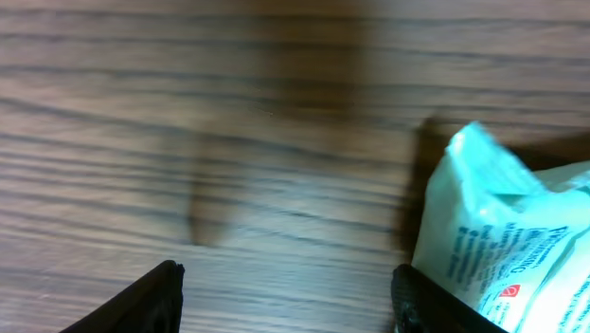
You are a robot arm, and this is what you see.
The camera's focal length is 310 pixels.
The image puts pixel (80, 234) at a depth of 10.7 cm.
Between pixel (390, 201) and pixel (140, 104), the distance is 7.9 cm.
Between pixel (378, 298) and pixel (140, 104), the one that lies farther from the camera is pixel (378, 298).
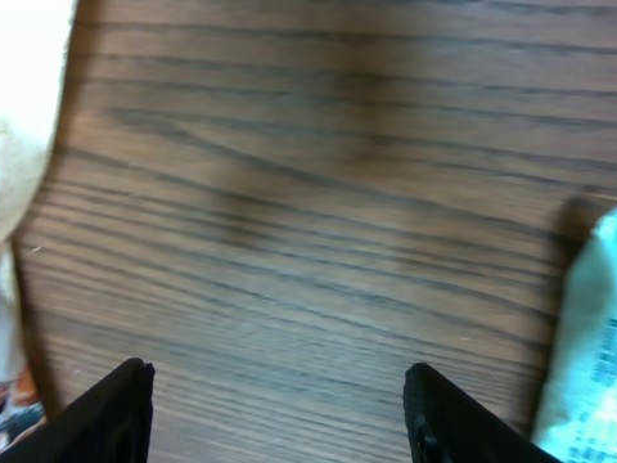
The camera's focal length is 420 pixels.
The image puts pixel (525, 32) at a depth of 9.3 cm.
Between pixel (413, 241) and pixel (77, 151), the distance is 9.8 cm.
Between pixel (368, 48) and pixel (57, 437), the one that lies farther from the camera is pixel (368, 48).
